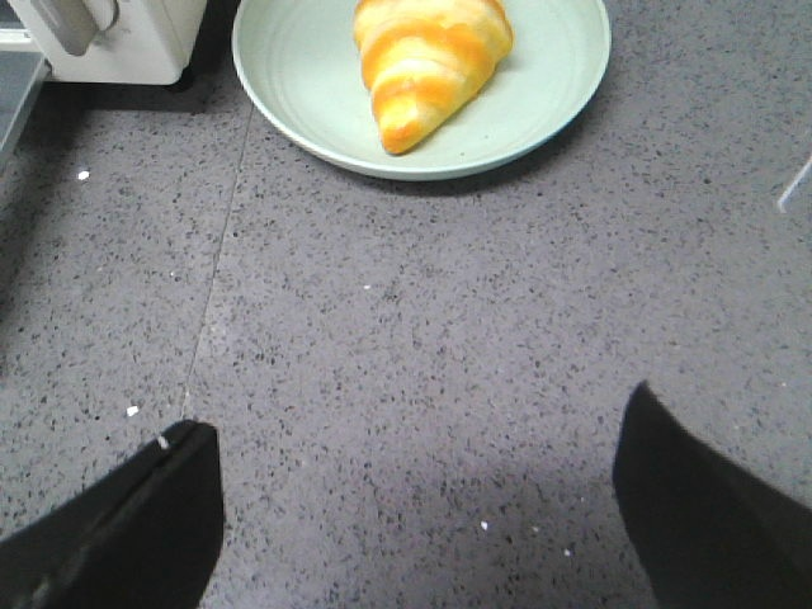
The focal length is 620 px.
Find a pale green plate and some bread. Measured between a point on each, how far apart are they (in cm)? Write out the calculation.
Pale green plate: at (297, 64), depth ≈ 34.8 cm
Bread: at (429, 51), depth ≈ 30.4 cm
Difference in the image plane ≈ 7.2 cm
Depth difference = 34.8 - 30.4 = 4.4 cm
Distance = √(difference in the image plane² + depth difference²) = √(7.2² + 4.4²) = 8.4 cm
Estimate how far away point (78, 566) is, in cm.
7.2
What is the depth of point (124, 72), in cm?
30.7
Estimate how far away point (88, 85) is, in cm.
35.2
